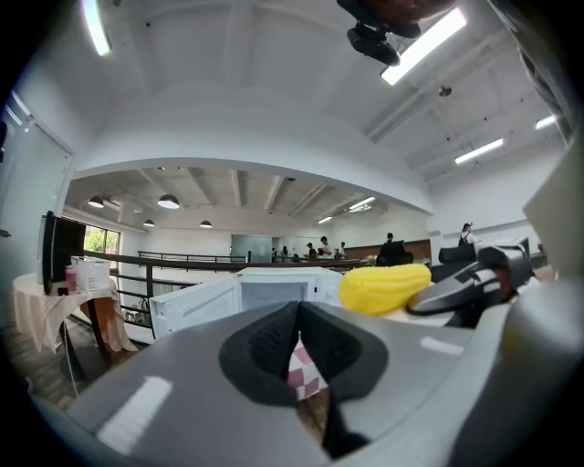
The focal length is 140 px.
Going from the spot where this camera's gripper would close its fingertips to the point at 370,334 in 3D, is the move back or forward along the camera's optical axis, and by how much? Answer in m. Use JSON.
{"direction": "back", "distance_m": 0.055}

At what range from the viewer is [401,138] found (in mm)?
2147

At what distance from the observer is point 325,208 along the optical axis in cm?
550.2

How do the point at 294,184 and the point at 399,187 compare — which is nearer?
the point at 399,187

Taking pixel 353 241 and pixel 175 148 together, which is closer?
pixel 175 148

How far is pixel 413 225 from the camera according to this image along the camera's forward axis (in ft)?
11.88

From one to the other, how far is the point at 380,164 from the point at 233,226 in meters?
4.92

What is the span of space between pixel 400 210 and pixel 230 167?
513.6 cm

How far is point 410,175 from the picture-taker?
2.73 metres

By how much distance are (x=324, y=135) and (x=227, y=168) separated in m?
1.58

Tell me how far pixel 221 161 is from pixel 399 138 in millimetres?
3413

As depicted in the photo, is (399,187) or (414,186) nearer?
(399,187)

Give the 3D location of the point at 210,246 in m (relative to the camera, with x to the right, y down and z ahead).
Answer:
(-3.038, 0.458, 4.590)

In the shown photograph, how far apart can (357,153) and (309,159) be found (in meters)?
1.06

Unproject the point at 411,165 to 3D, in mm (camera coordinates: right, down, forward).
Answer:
(3269, -1902, 2885)

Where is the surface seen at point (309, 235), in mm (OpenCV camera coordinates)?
(651, 64, 5499)

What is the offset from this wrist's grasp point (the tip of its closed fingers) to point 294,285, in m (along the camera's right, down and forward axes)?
(-0.005, 0.174, 0.473)

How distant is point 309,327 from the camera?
93mm

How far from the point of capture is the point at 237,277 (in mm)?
508

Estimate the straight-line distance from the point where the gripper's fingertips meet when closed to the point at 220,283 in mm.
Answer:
367

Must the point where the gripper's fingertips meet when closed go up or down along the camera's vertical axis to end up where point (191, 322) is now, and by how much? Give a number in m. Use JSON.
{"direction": "down", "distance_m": 0.139}

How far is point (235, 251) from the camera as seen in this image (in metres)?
4.70

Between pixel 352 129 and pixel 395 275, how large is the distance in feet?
10.11

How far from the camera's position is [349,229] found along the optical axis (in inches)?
206.95

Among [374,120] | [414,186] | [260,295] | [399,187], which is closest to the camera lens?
[260,295]

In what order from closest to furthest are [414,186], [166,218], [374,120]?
[374,120] < [414,186] < [166,218]

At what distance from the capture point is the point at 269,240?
5.17 metres
